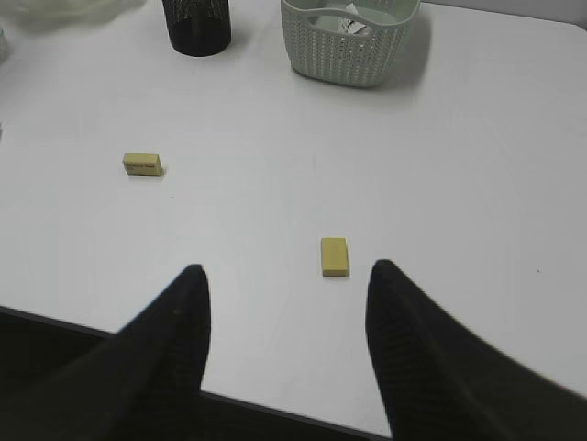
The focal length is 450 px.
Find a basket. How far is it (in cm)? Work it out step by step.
Location: (359, 60)
Opposite edges: (285, 43), (405, 43)
Span in the image = 405 − 285 = 120 px
True span ≈ 13.2 cm
Distance = focal length × true span / span in the image = 450 × 13.2 / 120 = 49.5 cm
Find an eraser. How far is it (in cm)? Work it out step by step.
Location: (335, 253)
Opposite edges: (334, 237), (335, 275)
Span in the image = √((335 − 334)² + (275 − 237)²) = 38 px
True span ≈ 3.2 cm
Distance = focal length × true span / span in the image = 450 × 3.2 / 38 = 37.9 cm
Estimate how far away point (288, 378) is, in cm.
32.4
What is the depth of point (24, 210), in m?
0.41
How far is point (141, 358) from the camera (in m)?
0.08
